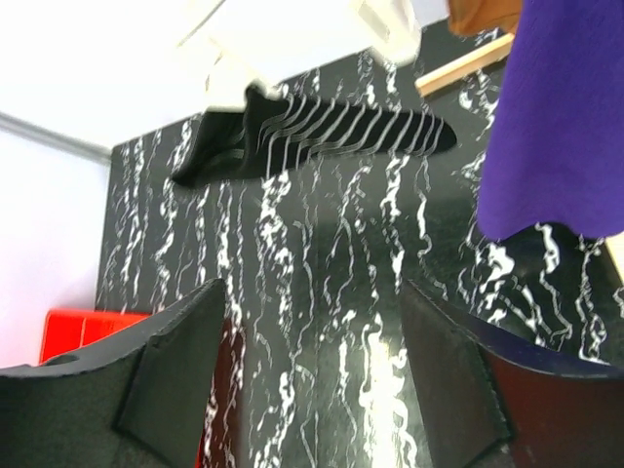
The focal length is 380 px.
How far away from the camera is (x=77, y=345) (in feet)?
2.768

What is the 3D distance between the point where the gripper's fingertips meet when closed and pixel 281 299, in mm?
462

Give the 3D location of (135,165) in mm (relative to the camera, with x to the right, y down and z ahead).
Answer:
(-418, -169, 878)

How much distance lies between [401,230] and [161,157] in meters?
0.575

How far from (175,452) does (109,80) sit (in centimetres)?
74.3

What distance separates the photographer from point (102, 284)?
86.2 cm

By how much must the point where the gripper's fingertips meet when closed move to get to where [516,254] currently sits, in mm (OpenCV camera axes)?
(235, 0, 293)

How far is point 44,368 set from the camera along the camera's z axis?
70mm

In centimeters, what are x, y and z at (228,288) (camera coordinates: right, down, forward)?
(-15.1, 8.7, 66.2)

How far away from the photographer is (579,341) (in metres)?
0.396

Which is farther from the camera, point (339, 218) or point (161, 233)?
point (161, 233)

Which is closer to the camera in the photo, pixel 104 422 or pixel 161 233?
pixel 104 422

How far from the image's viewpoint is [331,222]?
1.894ft

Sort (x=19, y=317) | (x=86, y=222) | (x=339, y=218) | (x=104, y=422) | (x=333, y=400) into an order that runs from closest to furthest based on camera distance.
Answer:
(x=104, y=422) → (x=333, y=400) → (x=339, y=218) → (x=19, y=317) → (x=86, y=222)

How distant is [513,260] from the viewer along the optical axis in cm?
44.2

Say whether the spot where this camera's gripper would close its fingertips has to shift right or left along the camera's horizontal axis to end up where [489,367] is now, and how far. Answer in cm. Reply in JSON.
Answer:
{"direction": "right", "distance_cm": 3.5}

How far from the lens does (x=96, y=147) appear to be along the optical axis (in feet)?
3.041

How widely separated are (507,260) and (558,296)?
64mm

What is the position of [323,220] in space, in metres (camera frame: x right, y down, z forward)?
(0.011, -0.027, 0.587)

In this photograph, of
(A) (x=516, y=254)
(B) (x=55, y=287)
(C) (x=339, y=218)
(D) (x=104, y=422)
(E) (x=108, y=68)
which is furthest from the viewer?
(B) (x=55, y=287)

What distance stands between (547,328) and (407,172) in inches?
10.08

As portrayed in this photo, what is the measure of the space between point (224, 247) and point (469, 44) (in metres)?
0.495

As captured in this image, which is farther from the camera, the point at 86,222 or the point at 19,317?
the point at 86,222

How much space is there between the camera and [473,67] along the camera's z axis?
0.501m

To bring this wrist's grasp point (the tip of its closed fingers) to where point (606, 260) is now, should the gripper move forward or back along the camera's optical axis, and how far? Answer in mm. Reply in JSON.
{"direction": "forward", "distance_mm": 246}

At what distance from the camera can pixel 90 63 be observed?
0.624m

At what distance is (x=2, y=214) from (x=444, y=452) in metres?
0.953
